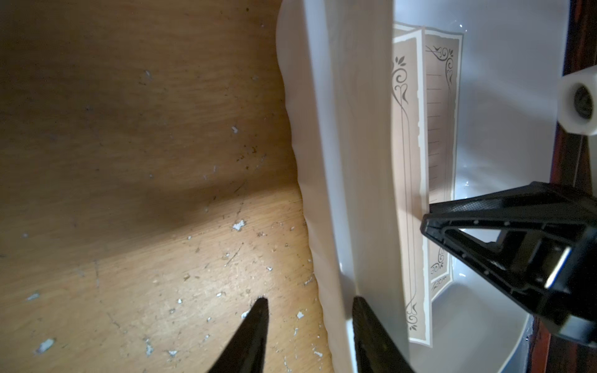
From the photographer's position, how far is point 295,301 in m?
0.166

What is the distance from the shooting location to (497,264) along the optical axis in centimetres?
14.1

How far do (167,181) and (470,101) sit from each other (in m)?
0.273

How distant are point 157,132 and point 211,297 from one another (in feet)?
0.320

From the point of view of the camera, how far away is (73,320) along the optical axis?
0.338ft

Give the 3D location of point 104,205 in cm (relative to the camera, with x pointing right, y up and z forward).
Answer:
(-9.9, -0.8, 10.2)

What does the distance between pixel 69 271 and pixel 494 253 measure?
247mm

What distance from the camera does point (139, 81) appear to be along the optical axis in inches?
4.00

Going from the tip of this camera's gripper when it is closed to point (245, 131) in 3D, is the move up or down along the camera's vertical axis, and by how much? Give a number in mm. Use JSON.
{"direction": "up", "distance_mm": 84}

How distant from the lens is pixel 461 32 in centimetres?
18.8

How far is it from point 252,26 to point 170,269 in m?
0.140

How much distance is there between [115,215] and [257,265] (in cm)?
8.4

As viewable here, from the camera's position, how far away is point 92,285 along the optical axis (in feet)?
0.343

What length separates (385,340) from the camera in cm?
7.2

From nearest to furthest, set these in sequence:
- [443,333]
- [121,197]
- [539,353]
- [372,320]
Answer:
[372,320], [121,197], [443,333], [539,353]

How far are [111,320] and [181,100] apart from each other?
0.115m

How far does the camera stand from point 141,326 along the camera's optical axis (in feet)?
0.385

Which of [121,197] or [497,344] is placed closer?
[121,197]

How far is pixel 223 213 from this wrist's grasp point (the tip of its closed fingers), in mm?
71

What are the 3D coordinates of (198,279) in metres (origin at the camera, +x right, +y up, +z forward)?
(-0.066, -0.053, 0.129)

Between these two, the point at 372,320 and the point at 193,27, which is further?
the point at 193,27

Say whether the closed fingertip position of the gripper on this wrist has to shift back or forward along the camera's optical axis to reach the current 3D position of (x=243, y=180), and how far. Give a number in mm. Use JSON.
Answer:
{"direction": "forward", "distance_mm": 37}

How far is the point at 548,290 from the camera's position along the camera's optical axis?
0.401 ft

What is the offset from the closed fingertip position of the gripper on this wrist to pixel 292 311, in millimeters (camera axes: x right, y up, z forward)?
(-10, -41, 71)

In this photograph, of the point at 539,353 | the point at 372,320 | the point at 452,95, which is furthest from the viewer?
the point at 539,353

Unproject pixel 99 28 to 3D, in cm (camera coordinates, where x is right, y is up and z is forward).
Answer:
(-9.1, 6.6, 9.3)

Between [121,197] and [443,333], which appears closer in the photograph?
[121,197]
